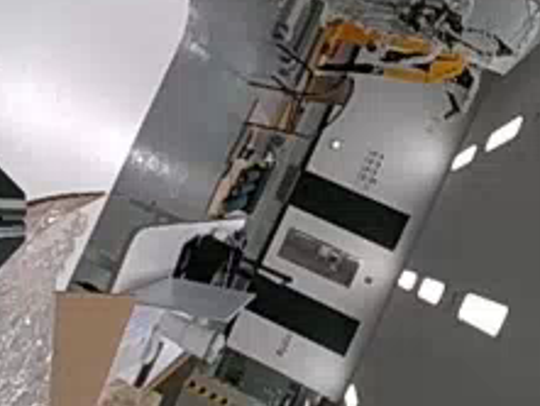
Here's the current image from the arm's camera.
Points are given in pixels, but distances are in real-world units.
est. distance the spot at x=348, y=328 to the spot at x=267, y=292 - 1.76 metres
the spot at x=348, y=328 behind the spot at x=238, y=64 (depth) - 6.75 metres
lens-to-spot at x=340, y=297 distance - 10.59 metres
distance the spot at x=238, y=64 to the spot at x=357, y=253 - 7.38 metres
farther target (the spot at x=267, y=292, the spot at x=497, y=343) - the spot at x=267, y=292
